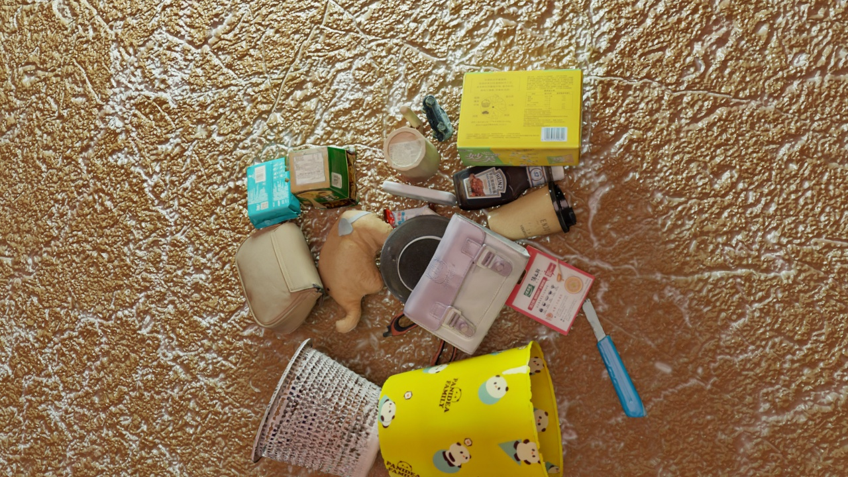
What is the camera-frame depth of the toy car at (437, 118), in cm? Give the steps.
Opposite edges: (427, 95), (447, 139)
Actual size across the view ≈ 9.1 cm
Size in pixels = √((447 − 427)² + (139 − 95)²) = 48 px
Focal length ≈ 610 px
Distance from the camera = focal length × actual size / size in pixels = 610 × 9.1 / 48 = 115.6 cm
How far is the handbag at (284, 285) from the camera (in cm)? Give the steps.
Opposite edges: (262, 228), (297, 328)
Actual size across the view ≈ 19.9 cm
Size in pixels = √((297 − 262)² + (328 − 228)²) = 106 px
Distance from the camera = focal length × actual size / size in pixels = 610 × 19.9 / 106 = 114.5 cm
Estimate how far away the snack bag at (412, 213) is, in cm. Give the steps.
Opposite edges: (384, 219), (436, 213)
Actual size across the view ≈ 9.7 cm
Size in pixels = √((436 − 384)² + (219 − 213)²) = 52 px
Distance from the camera = focal length × actual size / size in pixels = 610 × 9.7 / 52 = 113.8 cm
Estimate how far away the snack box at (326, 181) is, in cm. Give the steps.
Opposite edges: (290, 177), (355, 177)
Actual size across the view ≈ 12.4 cm
Size in pixels = 355 − 290 = 65 px
Distance from the camera = focal length × actual size / size in pixels = 610 × 12.4 / 65 = 116.4 cm
